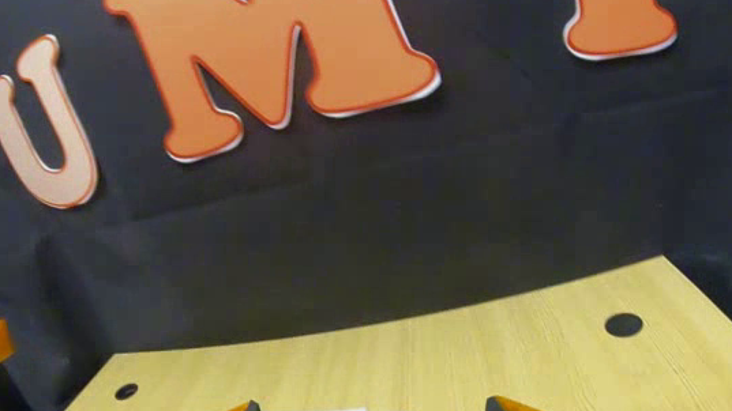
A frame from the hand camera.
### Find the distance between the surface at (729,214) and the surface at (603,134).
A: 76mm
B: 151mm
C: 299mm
C

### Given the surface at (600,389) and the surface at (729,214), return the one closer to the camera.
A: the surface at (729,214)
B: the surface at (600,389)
B

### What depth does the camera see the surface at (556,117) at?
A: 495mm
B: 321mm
A

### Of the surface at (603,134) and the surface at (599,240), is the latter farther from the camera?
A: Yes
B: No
A

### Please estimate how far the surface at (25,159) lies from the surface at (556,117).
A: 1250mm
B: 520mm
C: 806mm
C

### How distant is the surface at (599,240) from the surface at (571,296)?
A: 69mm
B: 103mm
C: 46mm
B

